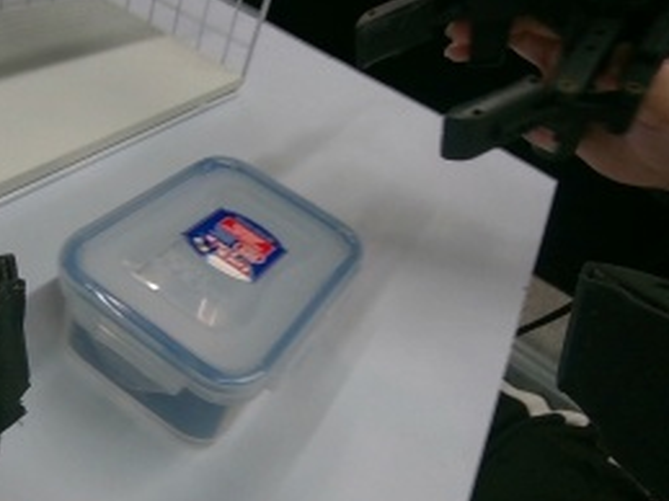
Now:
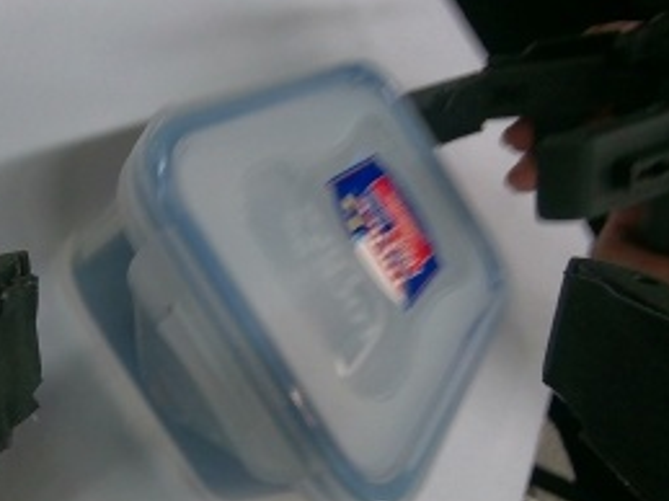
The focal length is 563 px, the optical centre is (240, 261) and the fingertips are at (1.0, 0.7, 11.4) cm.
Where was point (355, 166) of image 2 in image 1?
[204, 218]
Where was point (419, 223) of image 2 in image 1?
[264, 232]
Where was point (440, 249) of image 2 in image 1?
[282, 243]
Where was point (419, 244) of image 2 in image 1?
[263, 245]
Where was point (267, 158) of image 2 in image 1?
[140, 235]
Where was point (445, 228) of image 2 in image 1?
[288, 229]
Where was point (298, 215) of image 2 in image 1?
[163, 256]
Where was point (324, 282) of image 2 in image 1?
[185, 284]
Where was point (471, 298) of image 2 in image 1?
[322, 261]
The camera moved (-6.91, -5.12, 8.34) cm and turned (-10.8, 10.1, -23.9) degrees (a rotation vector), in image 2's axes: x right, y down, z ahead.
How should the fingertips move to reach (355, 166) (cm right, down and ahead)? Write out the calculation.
Match in image 1: (204, 218)
Lens distortion: small
Without the rotation = (204, 218) rotated by (10.8, -10.1, 23.9) degrees = (147, 76)
Shift in x = 147 - 355 = -208 px
Pixels from centre = 147 - 240 = -93 px
Depth = (focal length * move right - pixels from centre * move ahead) / shift = (563 * (-6.91) - (-93) * 8.34) / (-208) = (-3890.33 - (-775.62)) / (-208) = -3114.71 / (-208) = 15.0 cm
Right of the camera = (x - centre x) * depth / focal length = (355 - 240) * 15.0 / 563 = 3.1 cm
Down from the camera = (y - centre y) * depth / focal length = (166 - 261) * 15.0 / 563 = -2.5 cm
Offset = (right, down, depth) - fingertips = (3.1, -2.5, 15.0) - (1.0, 0.7, 11.4) = (2.1, -3.2, 3.6) cm
Between the fingers? no
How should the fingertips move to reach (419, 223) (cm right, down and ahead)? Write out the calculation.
Match in image 1: (264, 232)
Lens distortion: small
Without the rotation = (264, 232) rotated by (10.8, -10.1, 23.9) degrees = (199, 118)
Shift in x = 199 - 419 = -220 px
Pixels from centre = 199 - 240 = -41 px
Depth = (focal length * move right - pixels from centre * move ahead) / shift = (563 * (-6.91) - (-41) * 8.34) / (-220) = (-3890.33 - (-341.94)) / (-220) = -3548.39 / (-220) = 16.1 cm
Right of the camera = (x - centre x) * depth / focal length = (419 - 240) * 16.1 / 563 = 5.1 cm
Down from the camera = (y - centre y) * depth / focal length = (223 - 261) * 16.1 / 563 = -1.1 cm
Offset = (right, down, depth) - fingertips = (5.1, -1.1, 16.1) - (1.0, 0.7, 11.4) = (4.1, -1.8, 4.7) cm
Between the fingers? no
